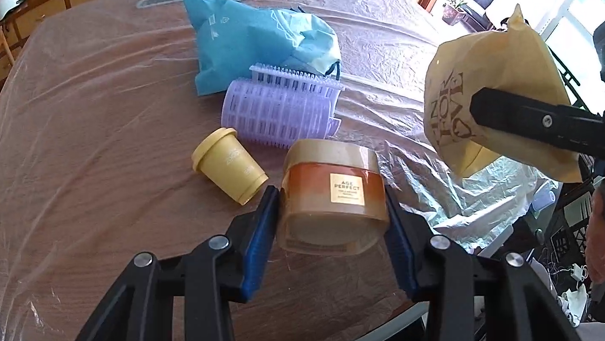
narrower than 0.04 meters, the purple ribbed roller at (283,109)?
nope
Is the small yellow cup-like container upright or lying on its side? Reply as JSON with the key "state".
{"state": "lying on its side"}
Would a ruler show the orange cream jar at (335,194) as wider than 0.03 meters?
yep
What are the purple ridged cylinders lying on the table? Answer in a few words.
Hair rollers
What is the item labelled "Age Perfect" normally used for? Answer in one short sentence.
It is normally used to hold cream for skin care.
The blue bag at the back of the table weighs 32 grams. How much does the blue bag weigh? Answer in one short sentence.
The blue bag weighs 32 grams.
